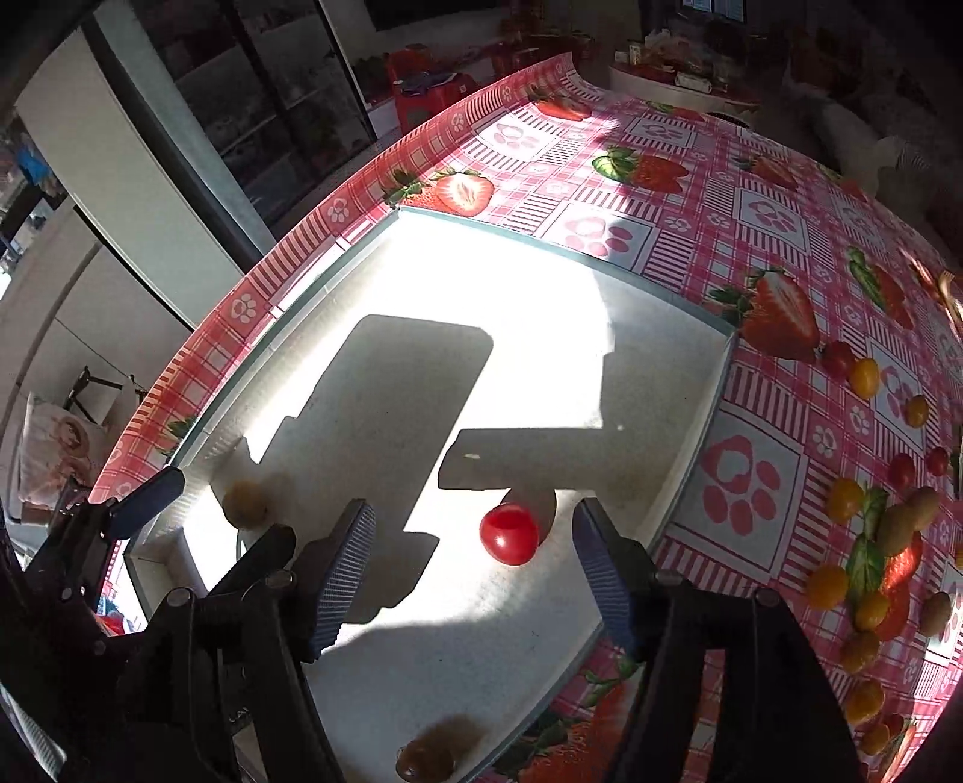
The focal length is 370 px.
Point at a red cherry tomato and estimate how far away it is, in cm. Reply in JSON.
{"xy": [510, 531], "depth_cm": 12.7}
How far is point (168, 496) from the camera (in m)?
0.147
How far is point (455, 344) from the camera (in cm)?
18.9
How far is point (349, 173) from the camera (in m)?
1.504
